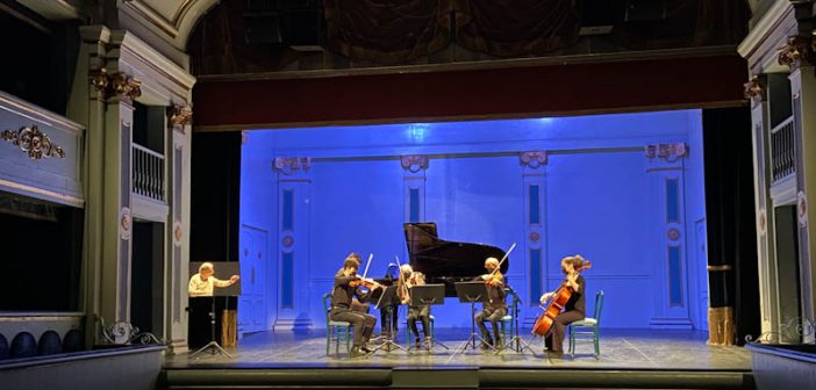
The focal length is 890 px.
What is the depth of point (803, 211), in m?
8.125
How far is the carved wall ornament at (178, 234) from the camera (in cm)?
1023.4
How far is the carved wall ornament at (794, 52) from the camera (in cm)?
805.5
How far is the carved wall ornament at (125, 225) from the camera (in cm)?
889.8
